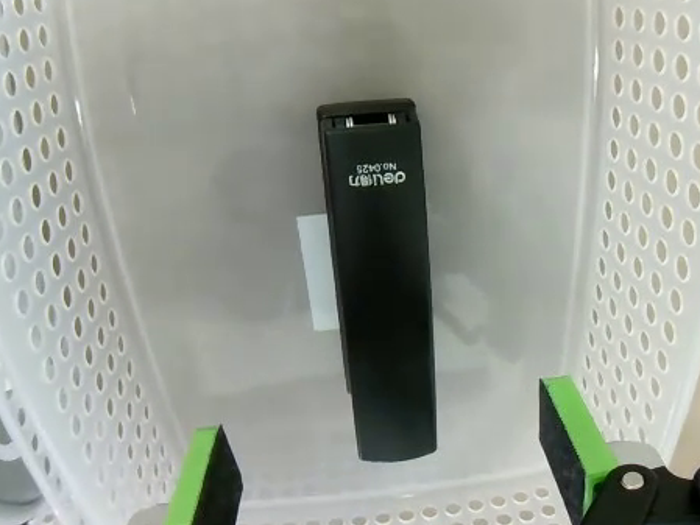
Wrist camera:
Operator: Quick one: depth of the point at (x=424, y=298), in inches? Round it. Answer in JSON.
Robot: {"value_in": 7}
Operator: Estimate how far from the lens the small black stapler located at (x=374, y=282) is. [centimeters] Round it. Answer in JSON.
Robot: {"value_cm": 18}
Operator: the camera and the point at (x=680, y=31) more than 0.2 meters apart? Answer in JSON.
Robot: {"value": false}
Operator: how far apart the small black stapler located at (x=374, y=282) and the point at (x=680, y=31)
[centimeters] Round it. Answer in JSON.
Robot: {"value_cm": 12}
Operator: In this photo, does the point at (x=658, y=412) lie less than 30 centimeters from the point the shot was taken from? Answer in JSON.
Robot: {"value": true}
